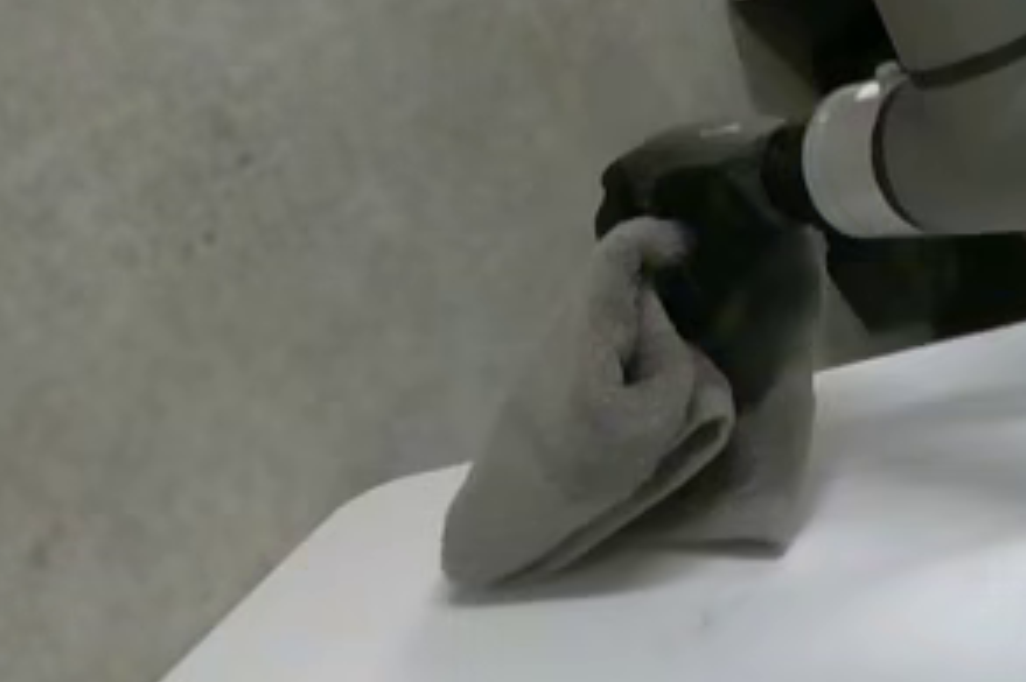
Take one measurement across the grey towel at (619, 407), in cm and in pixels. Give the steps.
Physical span: about 14.1 cm
Opposite edges: (510, 401), (811, 418)
Span in pixels = sqrt((811 - 510)^2 + (418 - 401)^2) = 301 px
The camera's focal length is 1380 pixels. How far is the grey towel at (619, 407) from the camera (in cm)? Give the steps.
Depth = focal length * physical span / span in pixels = 1380 * 14.1 / 301 = 64.6 cm
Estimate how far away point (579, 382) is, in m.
0.622
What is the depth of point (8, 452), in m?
0.778
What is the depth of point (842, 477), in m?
0.646
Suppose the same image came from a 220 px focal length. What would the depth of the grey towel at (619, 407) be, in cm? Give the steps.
Depth = focal length * physical span / span in pixels = 220 * 14.1 / 301 = 10.3 cm
